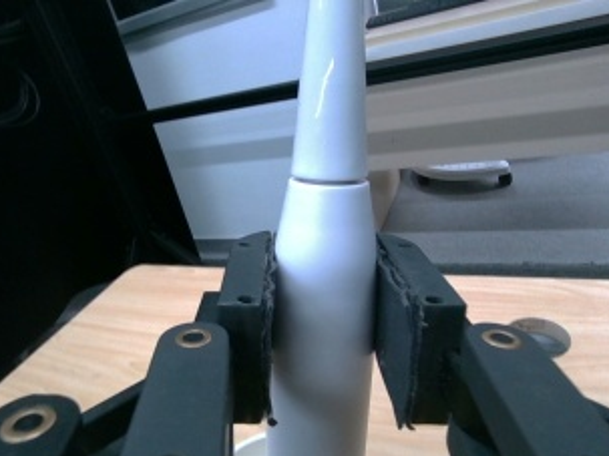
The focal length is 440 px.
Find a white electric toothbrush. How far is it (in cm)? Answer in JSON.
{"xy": [326, 230], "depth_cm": 8.9}
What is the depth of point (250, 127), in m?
1.506
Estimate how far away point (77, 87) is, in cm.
136.2
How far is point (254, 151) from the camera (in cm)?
154.5
